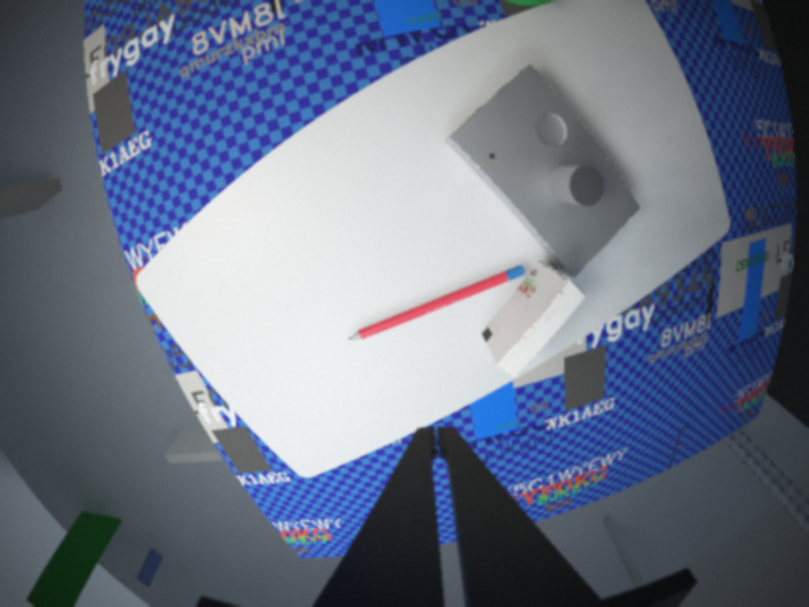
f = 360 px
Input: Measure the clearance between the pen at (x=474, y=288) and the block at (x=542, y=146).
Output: about 2.2 cm
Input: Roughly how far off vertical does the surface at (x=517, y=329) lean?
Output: about 1°
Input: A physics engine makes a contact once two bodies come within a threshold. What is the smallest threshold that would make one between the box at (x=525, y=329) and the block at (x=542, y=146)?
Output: about 0.5 cm
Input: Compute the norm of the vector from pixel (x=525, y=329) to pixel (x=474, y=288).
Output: about 5.3 cm
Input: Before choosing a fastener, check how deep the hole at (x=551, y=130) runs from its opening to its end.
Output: about 0.4 cm
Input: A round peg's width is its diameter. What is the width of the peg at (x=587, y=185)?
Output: about 2.6 cm
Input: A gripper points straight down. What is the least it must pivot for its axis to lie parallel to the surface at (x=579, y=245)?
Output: about 90°
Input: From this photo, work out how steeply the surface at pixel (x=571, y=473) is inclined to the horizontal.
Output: about 0°
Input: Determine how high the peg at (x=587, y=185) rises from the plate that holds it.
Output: about 3.1 cm
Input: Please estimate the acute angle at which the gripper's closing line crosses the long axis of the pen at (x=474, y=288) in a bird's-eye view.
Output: about 22°
